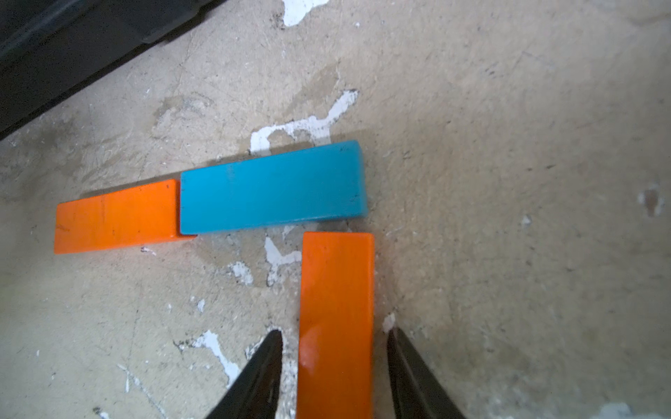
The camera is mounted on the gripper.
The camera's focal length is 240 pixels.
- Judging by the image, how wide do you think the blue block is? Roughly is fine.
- about 3 cm
